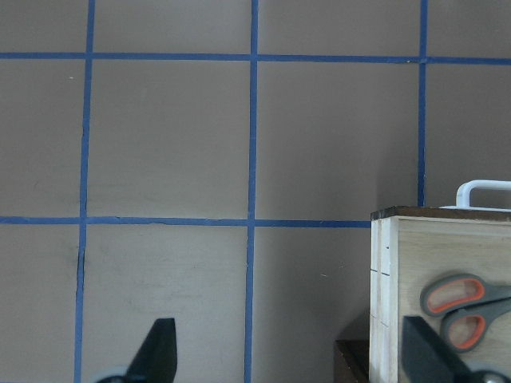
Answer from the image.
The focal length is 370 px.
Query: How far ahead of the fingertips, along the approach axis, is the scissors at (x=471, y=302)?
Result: 22.5 cm
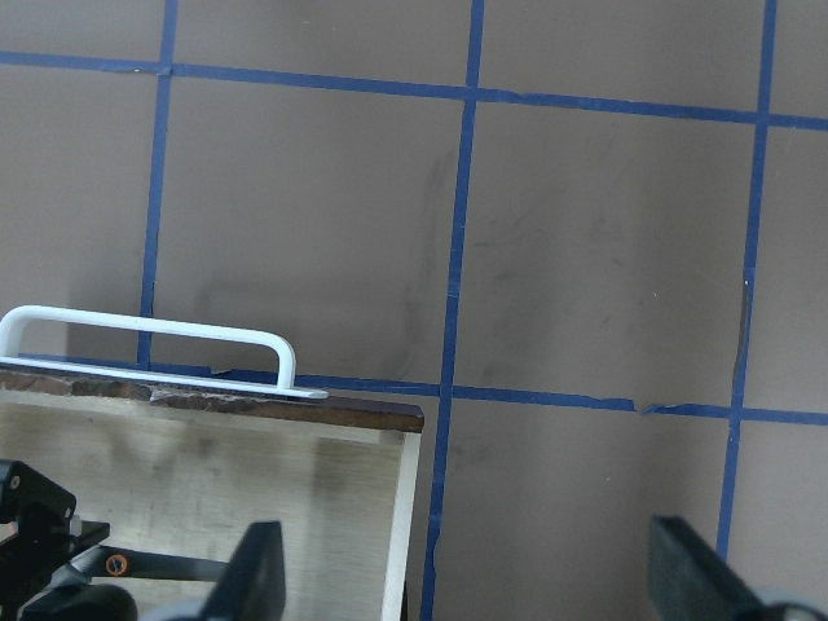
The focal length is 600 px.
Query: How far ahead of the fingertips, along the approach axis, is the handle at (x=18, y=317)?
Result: 18.1 cm
